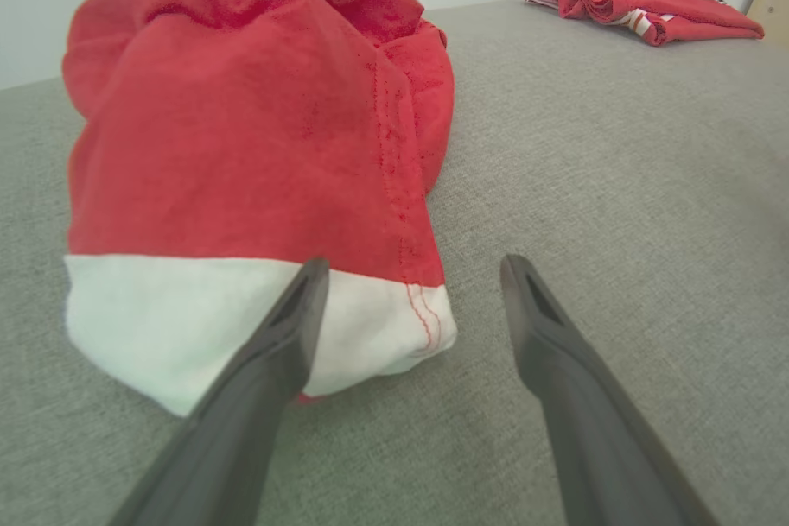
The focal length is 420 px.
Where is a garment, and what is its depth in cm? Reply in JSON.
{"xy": [246, 145], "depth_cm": 11.0}
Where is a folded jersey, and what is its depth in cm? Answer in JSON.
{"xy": [633, 1], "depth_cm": 35.4}
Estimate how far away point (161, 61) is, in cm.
11.1
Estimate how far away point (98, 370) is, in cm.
12.7
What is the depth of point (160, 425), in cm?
11.8
